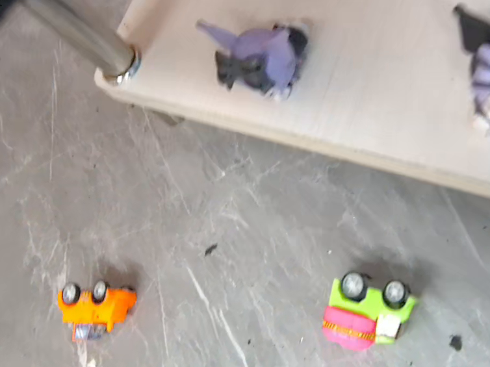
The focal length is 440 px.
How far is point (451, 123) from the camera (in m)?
0.212
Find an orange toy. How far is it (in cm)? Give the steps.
Location: (94, 309)
Edge pixels: (94, 284), (102, 335)
Size in the image = sqrt((102 - 94)^2 + (335 - 284)^2) = 52 px
True size: about 3.5 cm
Depth = focal length * true size / size in the image = 440 * 3.5 / 52 = 29.6 cm
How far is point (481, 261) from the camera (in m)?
0.248
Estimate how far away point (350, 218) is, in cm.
28.1
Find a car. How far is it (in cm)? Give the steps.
Location: (367, 312)
Edge pixels: (329, 301), (403, 323)
Size in the image = sqrt((403 - 329)^2 + (323 - 301)^2) = 77 px
True size: about 4.1 cm
Depth = focal length * true size / size in the image = 440 * 4.1 / 77 = 23.4 cm
